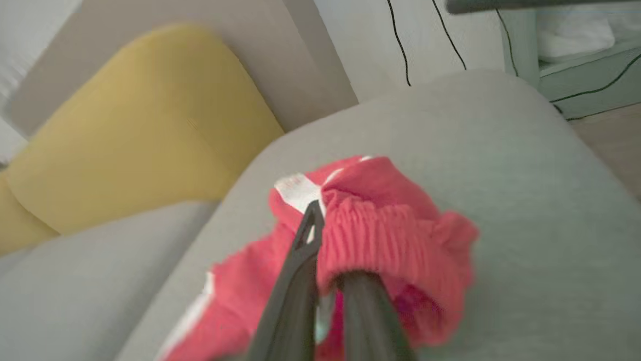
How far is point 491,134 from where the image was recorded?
11.53 inches

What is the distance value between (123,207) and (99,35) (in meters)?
0.584

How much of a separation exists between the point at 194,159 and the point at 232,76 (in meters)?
0.231

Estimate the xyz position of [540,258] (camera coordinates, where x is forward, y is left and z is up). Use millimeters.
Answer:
(169, -147, -52)

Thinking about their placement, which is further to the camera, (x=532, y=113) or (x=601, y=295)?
(x=532, y=113)

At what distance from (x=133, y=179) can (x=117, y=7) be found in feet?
1.742

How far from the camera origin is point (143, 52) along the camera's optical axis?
57.6 cm

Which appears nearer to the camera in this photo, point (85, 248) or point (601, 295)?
point (601, 295)

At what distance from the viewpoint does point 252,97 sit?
0.731m

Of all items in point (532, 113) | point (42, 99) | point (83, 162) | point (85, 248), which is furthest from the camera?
point (42, 99)

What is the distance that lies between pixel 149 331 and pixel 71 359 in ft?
0.631

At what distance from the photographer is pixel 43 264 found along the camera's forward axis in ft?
2.675

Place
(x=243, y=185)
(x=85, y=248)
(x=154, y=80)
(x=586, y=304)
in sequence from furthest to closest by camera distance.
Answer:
(x=85, y=248) → (x=154, y=80) → (x=243, y=185) → (x=586, y=304)

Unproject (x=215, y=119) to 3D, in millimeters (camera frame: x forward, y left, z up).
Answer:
(625, 241, 142)

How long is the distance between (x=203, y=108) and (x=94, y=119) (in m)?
0.350

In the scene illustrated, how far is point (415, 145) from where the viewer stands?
0.339 m

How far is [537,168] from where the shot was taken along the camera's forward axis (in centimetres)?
23.0

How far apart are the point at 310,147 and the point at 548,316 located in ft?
1.334

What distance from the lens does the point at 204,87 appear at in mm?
610

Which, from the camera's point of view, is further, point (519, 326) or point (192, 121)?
point (192, 121)

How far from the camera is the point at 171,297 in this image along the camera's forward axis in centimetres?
33.5

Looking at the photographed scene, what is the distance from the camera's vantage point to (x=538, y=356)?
0.129 m

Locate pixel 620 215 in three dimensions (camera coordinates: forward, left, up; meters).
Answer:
(0.170, -0.209, -0.024)
